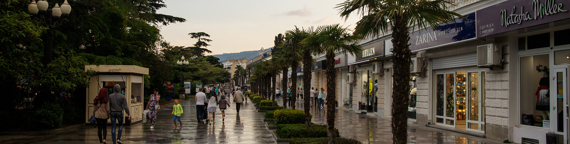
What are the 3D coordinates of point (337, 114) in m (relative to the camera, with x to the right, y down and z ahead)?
(2.83, 2.26, 18.73)

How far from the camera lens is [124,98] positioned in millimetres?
8453

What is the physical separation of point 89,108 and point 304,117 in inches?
295

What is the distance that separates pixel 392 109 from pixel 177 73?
31319mm

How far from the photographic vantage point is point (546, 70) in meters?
8.29

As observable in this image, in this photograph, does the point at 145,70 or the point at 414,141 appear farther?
the point at 145,70

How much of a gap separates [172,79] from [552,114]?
26988 mm

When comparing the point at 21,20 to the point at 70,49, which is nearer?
the point at 21,20

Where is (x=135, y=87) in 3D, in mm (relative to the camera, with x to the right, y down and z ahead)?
(-6426, 675, 14969)

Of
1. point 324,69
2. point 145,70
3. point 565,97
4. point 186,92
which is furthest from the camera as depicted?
point 186,92

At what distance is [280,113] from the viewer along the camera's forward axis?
38.8ft

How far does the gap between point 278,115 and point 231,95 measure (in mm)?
51910

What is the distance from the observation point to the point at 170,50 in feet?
94.2

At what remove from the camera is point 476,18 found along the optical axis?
369 inches

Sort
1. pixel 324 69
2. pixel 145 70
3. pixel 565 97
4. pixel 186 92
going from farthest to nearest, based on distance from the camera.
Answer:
1. pixel 186 92
2. pixel 324 69
3. pixel 145 70
4. pixel 565 97

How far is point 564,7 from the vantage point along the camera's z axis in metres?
6.61

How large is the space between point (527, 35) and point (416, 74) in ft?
16.0

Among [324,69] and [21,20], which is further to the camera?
[324,69]

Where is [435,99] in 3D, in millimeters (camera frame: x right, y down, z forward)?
(5466, 1006, 12656)

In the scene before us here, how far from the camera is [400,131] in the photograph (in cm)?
544

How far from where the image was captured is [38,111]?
10.5 m

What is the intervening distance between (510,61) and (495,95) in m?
1.04

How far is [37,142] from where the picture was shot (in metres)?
8.77
